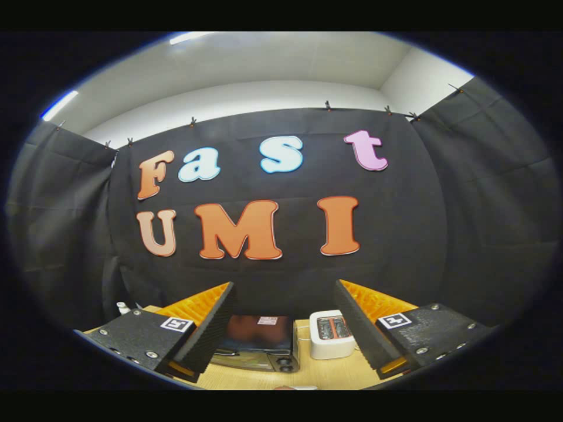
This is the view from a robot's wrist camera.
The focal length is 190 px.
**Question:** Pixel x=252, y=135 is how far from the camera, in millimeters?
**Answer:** 800 millimeters

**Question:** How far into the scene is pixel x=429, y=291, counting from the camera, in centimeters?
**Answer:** 65.5 centimeters

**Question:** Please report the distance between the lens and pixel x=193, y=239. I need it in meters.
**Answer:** 0.778 meters

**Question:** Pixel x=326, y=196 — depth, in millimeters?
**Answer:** 743 millimeters

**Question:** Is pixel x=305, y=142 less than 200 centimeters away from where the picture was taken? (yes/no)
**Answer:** yes

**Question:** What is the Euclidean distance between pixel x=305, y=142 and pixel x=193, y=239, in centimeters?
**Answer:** 68.7 centimeters

